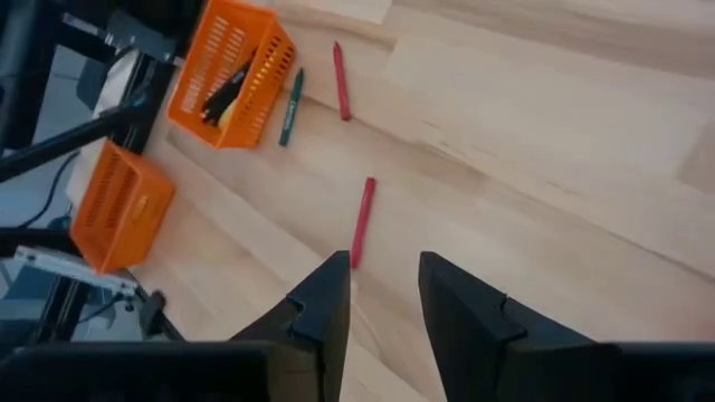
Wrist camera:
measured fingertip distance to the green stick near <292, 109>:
0.325 m
